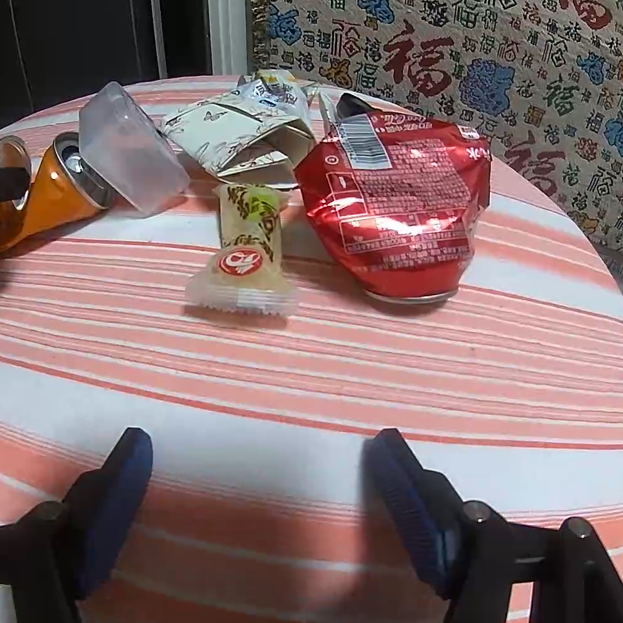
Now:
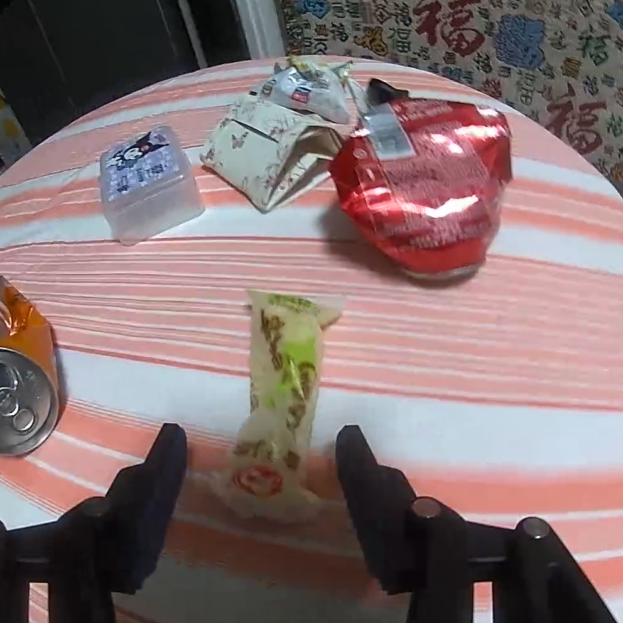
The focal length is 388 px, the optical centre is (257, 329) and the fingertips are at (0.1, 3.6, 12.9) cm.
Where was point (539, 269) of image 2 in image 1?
[512, 302]
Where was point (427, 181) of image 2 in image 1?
[405, 196]
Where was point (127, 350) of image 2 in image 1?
[46, 363]
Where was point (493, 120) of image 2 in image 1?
[475, 142]
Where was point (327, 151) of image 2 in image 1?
[296, 152]
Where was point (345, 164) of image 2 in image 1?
[315, 170]
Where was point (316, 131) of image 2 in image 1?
[290, 126]
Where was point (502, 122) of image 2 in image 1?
[483, 146]
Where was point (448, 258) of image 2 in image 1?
[422, 282]
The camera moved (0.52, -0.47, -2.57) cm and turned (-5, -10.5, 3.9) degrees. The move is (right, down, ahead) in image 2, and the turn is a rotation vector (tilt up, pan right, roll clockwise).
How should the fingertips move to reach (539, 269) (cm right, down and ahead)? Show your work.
In image 1: (512, 302)
Lens distortion: too large to triangulate
Estimated depth ≈ 16.2 cm
Right of the camera ≈ 14.8 cm
Down from the camera ≈ -3.2 cm
Offset = (right, down, depth) - fingertips = (14.8, -3.2, 16.2) - (0.1, 3.6, 12.9) = (14.7, -6.8, 3.3) cm
Between the fingers? no
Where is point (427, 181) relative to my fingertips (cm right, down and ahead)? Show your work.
In image 1: (405, 196)
Lens distortion: too large to triangulate
Estimated depth ≈ 14.7 cm
Right of the camera ≈ 7.4 cm
Down from the camera ≈ -6.4 cm
Offset = (right, down, depth) - fingertips = (7.4, -6.4, 14.7) - (0.1, 3.6, 12.9) = (7.3, -10.0, 1.8) cm
Between the fingers? no
